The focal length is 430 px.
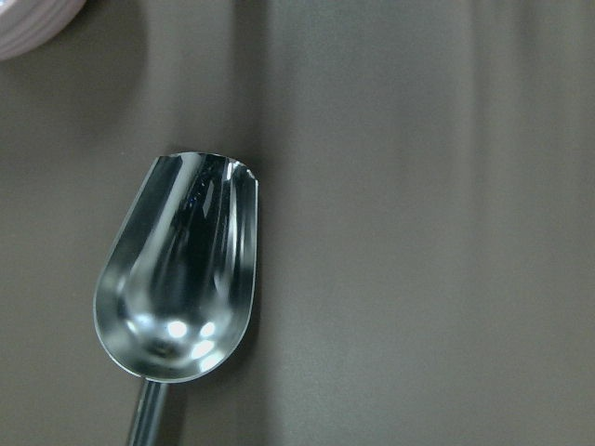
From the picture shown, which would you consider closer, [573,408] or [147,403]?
[147,403]

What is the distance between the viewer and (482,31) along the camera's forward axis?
29.1 centimetres

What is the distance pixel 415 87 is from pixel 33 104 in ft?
0.881

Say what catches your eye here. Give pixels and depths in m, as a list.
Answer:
- metal scoop (176,297): 0.266 m

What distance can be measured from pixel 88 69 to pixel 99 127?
0.042m

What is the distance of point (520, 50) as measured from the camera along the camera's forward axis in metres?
0.291

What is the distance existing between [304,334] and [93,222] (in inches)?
6.69

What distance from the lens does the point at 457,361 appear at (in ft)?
0.991

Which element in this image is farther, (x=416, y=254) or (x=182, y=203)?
(x=416, y=254)

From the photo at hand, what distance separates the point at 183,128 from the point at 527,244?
25.2 cm

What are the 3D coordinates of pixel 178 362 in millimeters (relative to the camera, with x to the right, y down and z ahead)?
(-76, 89, 272)

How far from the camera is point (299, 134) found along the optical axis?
298mm

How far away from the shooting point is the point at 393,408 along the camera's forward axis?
30.4 cm

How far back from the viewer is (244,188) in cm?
28.7

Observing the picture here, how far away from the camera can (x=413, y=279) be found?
0.985 feet

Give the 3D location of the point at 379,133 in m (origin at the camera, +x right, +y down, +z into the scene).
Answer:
(0.056, -0.061, 0.296)

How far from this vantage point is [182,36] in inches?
11.73
